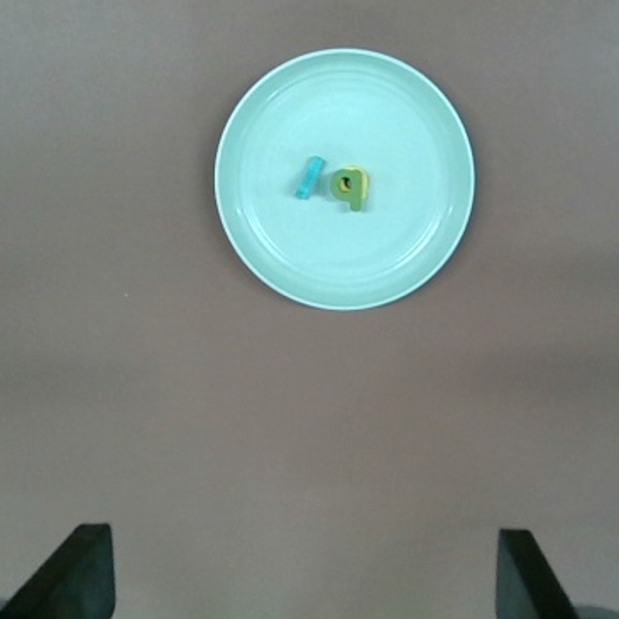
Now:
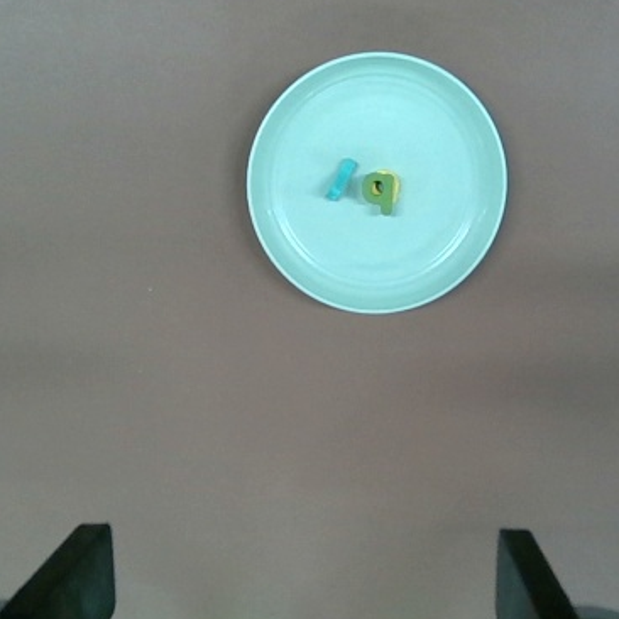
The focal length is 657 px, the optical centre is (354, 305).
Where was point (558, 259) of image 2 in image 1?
[532, 248]
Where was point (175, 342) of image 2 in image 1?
[154, 346]
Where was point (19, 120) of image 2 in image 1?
out of view
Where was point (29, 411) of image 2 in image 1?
[14, 421]
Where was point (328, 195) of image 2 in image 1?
[298, 193]
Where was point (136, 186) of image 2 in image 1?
[107, 193]
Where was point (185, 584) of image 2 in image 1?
[177, 587]
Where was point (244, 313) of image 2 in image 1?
[221, 315]
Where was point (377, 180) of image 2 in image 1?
[345, 176]
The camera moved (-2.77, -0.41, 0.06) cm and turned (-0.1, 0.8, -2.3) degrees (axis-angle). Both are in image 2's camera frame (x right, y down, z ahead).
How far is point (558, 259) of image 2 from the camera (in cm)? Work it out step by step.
In image 1: (532, 248)
Lens distortion: small
Corrected for the turn = (532, 248) rotated by (0.1, -0.8, 2.3) degrees = (524, 254)
Disparity in x = 524 - 558 = -34 px
Pixels from centre = 524 - 354 = 170 px
Depth = (focal length * move right - pixels from centre * move ahead) / disparity = (657 * (-2.77) - 170 * 0.06) / (-34) = (-1819.89 - 10.2) / (-34) = -1830.09 / (-34) = 53.8 cm
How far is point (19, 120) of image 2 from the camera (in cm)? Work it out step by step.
In image 1: out of view, so can't triangulate
Estimated depth ~ 50.6 cm
